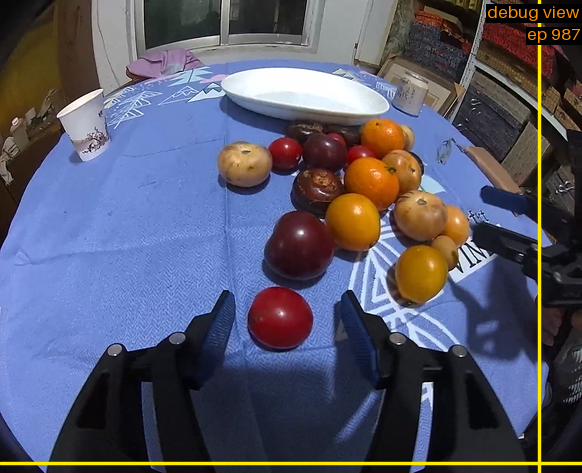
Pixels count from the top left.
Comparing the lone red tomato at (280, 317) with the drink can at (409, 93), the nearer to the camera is the lone red tomato.
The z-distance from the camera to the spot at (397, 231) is 6.7 inches.
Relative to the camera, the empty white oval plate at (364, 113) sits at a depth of 8.5 inches.
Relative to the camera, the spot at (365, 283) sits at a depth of 5.5 inches.
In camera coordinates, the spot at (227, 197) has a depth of 6.7 inches.
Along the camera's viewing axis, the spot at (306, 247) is 4.5 inches out.
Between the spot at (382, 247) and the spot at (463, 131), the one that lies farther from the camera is the spot at (463, 131).
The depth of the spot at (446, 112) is 33.1 inches.
